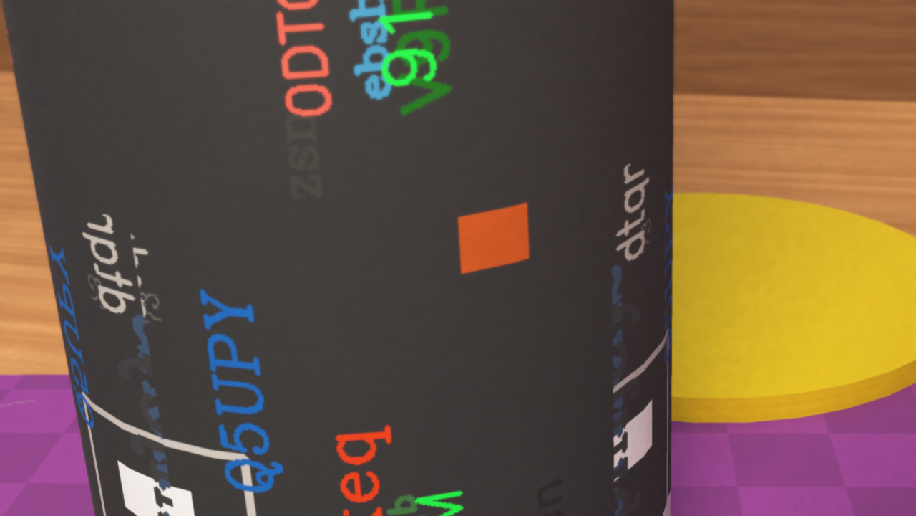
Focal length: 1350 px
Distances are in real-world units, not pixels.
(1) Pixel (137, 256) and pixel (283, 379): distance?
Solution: 1.7 cm.
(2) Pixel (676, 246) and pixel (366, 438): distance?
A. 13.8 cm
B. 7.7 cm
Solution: A. 13.8 cm
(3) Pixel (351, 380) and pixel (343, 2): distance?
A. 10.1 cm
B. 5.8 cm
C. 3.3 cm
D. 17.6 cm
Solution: C. 3.3 cm
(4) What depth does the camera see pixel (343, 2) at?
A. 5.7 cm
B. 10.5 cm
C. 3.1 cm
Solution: B. 10.5 cm
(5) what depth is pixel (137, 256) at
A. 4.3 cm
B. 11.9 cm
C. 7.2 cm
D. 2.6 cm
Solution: B. 11.9 cm
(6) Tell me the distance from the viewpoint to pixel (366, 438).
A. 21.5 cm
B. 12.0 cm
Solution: B. 12.0 cm
